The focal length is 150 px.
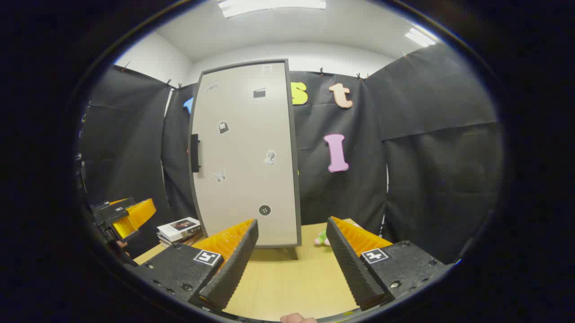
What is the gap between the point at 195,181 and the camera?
0.459 meters

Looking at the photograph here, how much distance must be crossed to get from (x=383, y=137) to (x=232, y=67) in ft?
3.805

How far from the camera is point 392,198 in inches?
37.57

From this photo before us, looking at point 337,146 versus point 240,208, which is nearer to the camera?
point 240,208

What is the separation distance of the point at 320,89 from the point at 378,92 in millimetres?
517

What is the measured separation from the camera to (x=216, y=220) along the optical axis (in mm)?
468

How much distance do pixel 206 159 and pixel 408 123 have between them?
3.968 feet

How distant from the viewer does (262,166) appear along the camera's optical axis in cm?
46.2

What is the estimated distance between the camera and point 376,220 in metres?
1.045

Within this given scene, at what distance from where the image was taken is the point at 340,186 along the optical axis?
3.424 feet

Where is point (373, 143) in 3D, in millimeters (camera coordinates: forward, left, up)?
(1012, -683, 198)

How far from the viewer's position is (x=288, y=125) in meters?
0.458

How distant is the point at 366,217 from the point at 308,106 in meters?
1.161

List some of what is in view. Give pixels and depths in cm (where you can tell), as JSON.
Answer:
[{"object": "handle", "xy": [195, 153], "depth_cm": 42.5}, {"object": "cabinet", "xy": [244, 154], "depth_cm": 45.9}, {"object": "table", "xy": [287, 282]}, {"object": "toy", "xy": [322, 237]}, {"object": "books", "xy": [179, 229], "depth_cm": 53.3}]

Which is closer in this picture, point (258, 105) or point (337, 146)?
point (258, 105)

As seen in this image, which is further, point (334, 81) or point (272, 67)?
point (334, 81)

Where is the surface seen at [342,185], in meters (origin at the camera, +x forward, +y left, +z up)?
(1.043, -0.418, -0.176)

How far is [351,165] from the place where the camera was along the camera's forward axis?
3.400 ft
